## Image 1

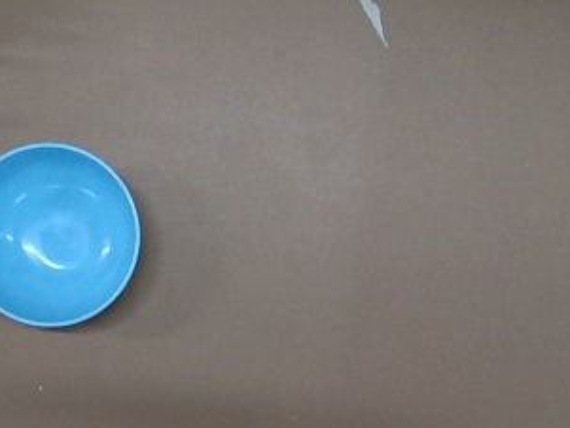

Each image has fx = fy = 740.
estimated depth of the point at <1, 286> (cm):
54.0
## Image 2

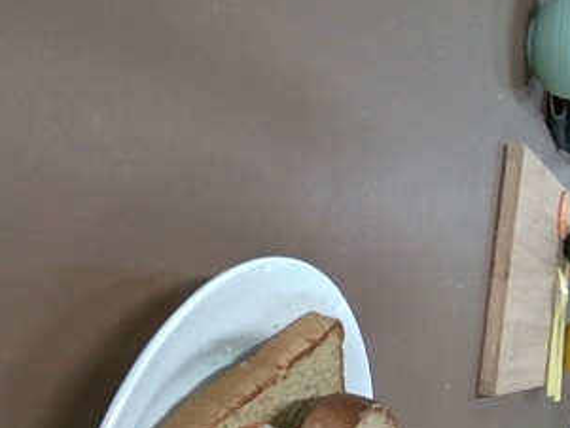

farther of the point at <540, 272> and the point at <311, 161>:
point at <540, 272>
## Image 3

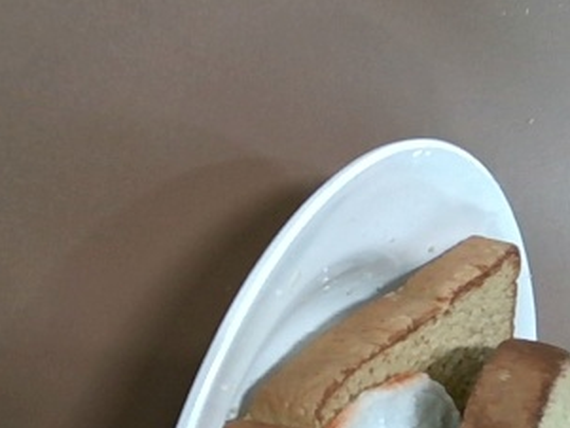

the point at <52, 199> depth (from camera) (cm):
14.5
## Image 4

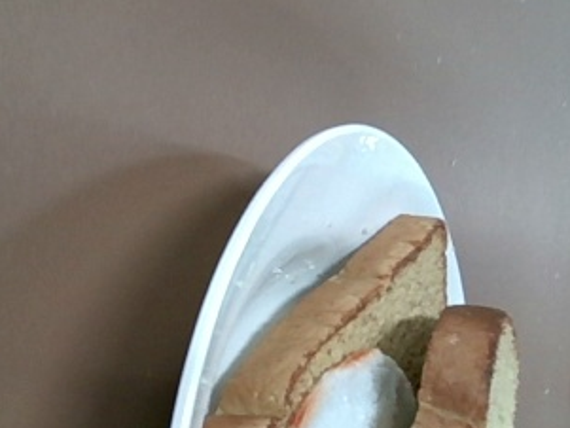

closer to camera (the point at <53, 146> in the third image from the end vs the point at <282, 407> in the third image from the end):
point at <53, 146> in the third image from the end
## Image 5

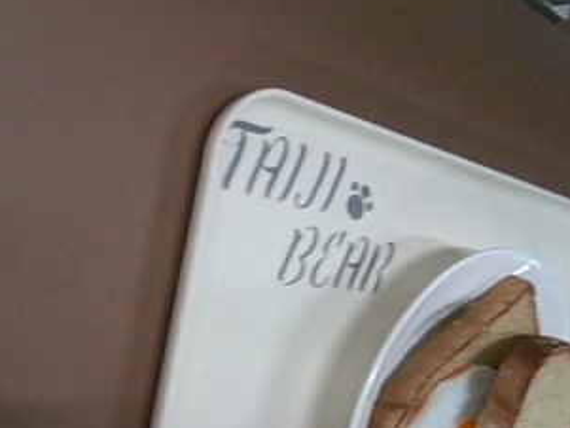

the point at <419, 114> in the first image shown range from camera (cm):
60.3
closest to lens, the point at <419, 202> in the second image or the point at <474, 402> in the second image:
point at <419, 202> in the second image
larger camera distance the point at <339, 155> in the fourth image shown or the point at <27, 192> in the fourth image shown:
point at <339, 155> in the fourth image shown
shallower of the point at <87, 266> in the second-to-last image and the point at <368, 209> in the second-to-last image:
point at <87, 266> in the second-to-last image
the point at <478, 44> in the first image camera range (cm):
60.9
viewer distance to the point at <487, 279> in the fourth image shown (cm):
42.0
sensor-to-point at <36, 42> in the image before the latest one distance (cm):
16.7
